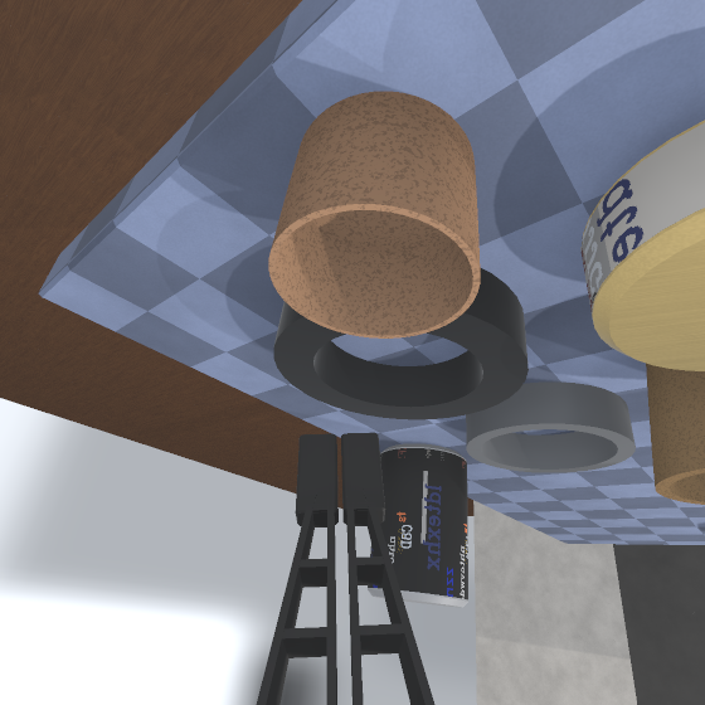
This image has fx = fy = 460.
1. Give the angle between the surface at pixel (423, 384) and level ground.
90°
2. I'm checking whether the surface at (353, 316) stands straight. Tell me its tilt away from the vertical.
0°
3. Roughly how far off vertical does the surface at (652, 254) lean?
45°
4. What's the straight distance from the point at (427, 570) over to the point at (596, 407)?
161 mm
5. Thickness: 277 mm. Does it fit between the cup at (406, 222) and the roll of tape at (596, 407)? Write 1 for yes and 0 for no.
0
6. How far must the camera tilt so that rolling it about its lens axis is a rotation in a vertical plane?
29°
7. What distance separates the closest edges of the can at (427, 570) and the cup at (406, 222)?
225 mm
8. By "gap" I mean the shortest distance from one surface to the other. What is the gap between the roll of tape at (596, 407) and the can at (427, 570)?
46 mm
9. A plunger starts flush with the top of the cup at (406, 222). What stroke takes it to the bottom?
34 mm
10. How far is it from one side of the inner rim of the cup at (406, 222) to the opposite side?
52 mm
